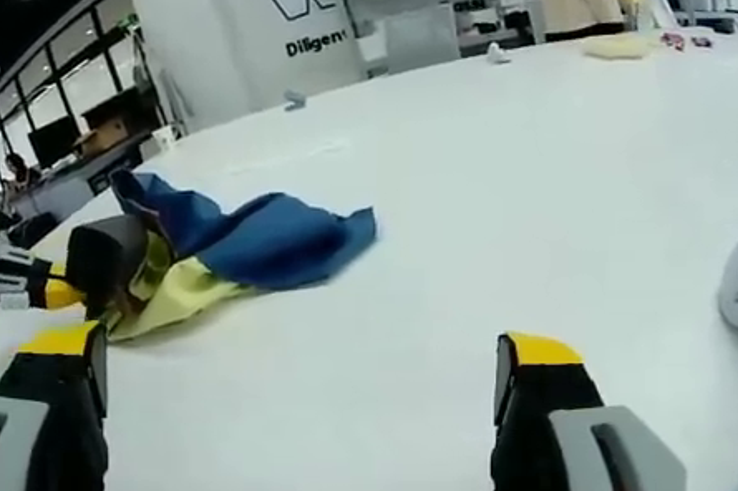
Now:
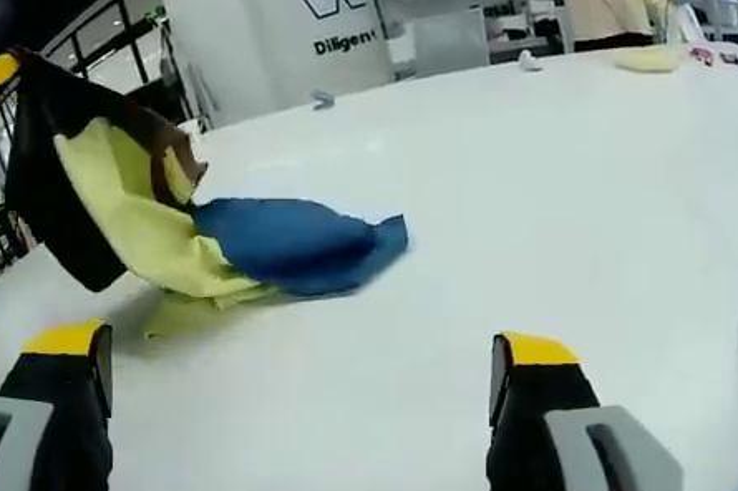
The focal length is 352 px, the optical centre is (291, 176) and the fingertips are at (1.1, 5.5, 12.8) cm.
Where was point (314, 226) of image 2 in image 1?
[287, 221]
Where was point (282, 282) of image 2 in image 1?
[259, 280]
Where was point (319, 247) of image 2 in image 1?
[293, 242]
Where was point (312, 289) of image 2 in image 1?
[287, 282]
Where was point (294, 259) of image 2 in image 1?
[270, 256]
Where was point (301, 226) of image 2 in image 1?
[275, 222]
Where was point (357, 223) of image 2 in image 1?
[328, 215]
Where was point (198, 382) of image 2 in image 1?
[183, 377]
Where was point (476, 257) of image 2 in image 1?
[446, 245]
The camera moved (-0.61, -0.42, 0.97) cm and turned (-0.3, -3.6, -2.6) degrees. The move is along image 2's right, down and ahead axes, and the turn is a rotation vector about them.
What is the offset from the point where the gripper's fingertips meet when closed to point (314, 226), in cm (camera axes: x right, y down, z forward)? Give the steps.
Match in image 1: (287, 221)
Lens distortion: small
With the camera's turn undone = (287, 221) rotated by (0.3, 3.6, 2.6) degrees = (307, 219)
Parallax in x = 307 - 314 = -7 px, too small to triangulate
Estimated depth ~ 28.6 cm
Right of the camera = (x - centre x) * depth / focal length = (314 - 291) * 28.6 / 352 = 1.9 cm
Down from the camera = (y - centre y) * depth / focal length = (226 - 176) * 28.6 / 352 = 4.1 cm
From the fingertips = (right, down, depth) - fingertips = (1.9, 4.1, 28.6) - (1.1, 5.5, 12.8) = (0.8, -1.4, 15.8) cm
Between the fingers? no
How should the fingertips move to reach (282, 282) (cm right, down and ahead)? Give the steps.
Match in image 1: (259, 280)
Lens distortion: small
With the camera's turn undone = (259, 280) rotated by (0.3, 3.6, 2.6) degrees = (277, 277)
Parallax in x = 277 - 282 = -5 px, too small to triangulate
Estimated depth ~ 27.1 cm
Right of the camera ~ -0.7 cm
Down from the camera ~ 8.5 cm
From the fingertips = (right, down, depth) - fingertips = (-0.7, 8.5, 27.1) - (1.1, 5.5, 12.8) = (-1.8, 3.0, 14.3) cm
Between the fingers? no
